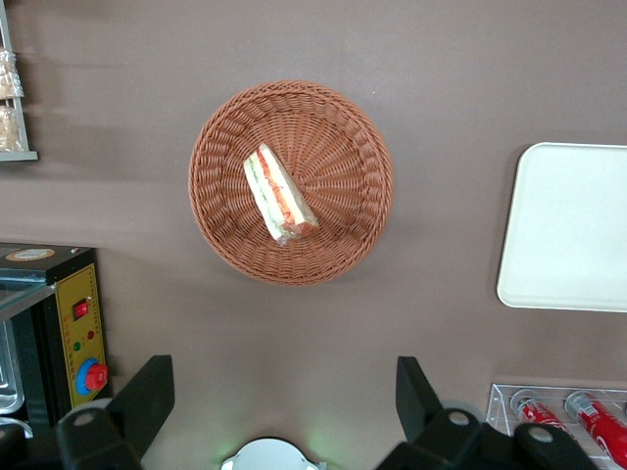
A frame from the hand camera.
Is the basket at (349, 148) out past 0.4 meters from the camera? yes
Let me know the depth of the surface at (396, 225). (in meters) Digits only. 0.604
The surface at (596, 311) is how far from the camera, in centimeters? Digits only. 63.2
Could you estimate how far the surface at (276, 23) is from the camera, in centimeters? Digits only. 53.4
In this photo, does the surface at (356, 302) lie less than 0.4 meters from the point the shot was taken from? no
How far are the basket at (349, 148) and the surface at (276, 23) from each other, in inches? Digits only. 7.9
